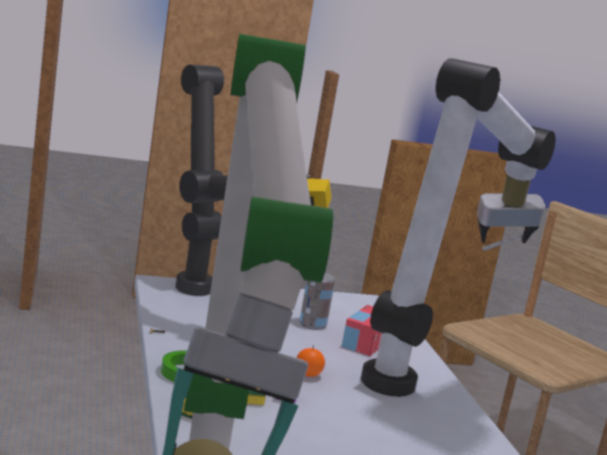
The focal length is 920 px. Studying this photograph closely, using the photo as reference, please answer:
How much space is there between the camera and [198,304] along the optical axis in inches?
84.12

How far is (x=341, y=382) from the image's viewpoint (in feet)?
6.082

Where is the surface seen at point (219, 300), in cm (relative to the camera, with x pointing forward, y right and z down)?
(128.9, -11.8, 10.3)

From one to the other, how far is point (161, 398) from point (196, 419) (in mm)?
325

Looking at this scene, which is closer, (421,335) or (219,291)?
(219,291)

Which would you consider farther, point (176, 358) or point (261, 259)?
point (176, 358)

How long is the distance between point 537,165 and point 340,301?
0.628 metres

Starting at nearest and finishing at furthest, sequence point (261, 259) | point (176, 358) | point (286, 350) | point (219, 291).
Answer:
point (261, 259), point (219, 291), point (176, 358), point (286, 350)

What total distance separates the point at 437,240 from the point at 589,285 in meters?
1.232

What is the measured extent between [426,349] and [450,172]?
0.511 m

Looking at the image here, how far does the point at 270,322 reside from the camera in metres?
0.959

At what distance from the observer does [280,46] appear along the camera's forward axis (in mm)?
1190

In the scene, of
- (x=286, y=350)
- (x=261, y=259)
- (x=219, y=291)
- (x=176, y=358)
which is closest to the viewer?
(x=261, y=259)

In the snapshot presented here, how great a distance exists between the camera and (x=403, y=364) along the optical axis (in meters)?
1.839

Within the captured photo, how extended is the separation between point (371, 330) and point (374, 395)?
0.209m

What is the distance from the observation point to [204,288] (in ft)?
7.175

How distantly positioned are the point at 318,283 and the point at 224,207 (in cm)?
83.5

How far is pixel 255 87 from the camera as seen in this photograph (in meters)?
1.151

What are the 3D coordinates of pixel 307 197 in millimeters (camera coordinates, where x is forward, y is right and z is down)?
(1028, 5, -33)

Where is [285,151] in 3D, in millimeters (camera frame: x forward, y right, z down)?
(1057, -20, -88)

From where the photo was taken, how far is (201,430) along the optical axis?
53.00 inches

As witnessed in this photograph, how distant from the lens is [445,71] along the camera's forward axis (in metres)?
1.760

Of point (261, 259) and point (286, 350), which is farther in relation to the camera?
point (286, 350)
